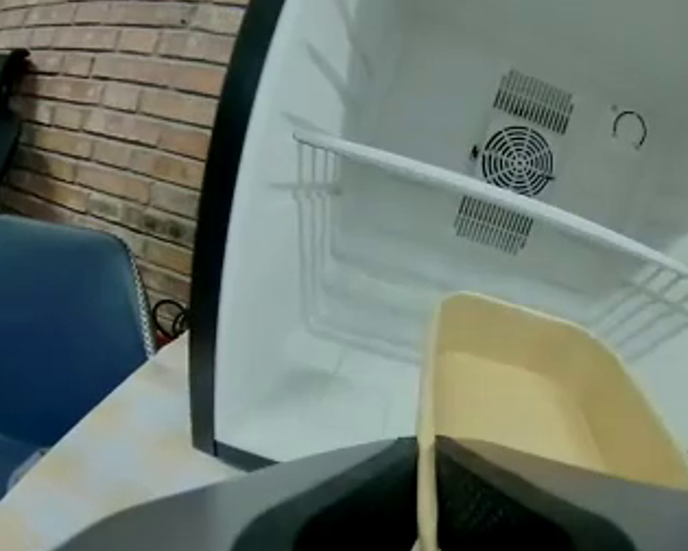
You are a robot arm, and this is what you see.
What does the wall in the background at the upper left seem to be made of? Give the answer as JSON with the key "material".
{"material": "brick"}

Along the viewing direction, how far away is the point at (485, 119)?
32.6 cm

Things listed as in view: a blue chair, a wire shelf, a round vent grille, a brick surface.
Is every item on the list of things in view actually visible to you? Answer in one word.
Yes

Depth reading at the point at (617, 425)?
12.6 cm

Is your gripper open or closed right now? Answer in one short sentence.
My gripper is closed on the rim of a pale yellow tray.

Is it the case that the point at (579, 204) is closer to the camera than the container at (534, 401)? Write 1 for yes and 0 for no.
0

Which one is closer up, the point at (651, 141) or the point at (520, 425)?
the point at (520, 425)

